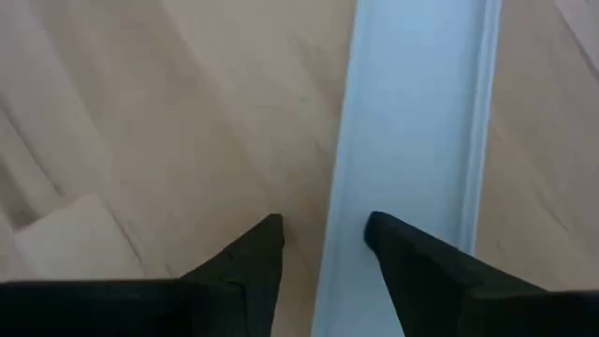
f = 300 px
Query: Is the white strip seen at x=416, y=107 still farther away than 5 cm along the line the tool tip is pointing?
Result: no
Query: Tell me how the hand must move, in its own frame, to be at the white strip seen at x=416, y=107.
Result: 34 mm to the right, 37 mm up, 21 mm forward
